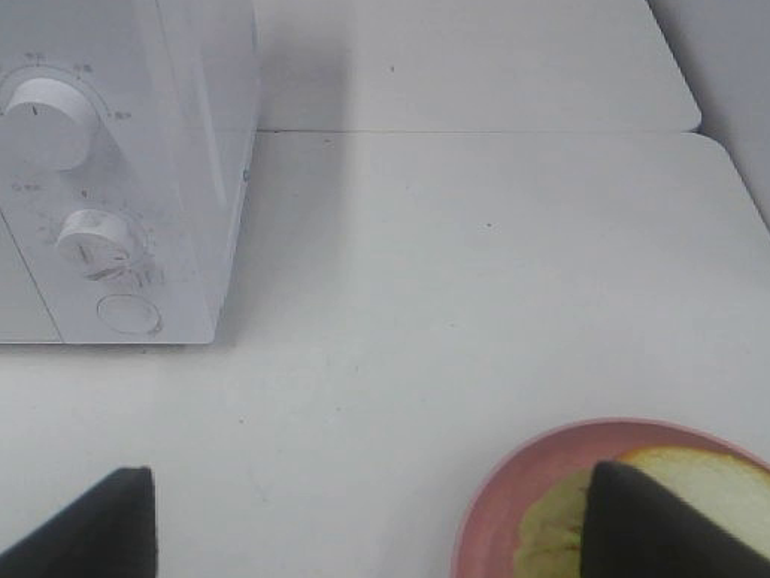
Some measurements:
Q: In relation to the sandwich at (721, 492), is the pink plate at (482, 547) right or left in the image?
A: left
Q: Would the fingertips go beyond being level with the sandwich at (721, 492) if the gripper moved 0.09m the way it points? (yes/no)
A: No
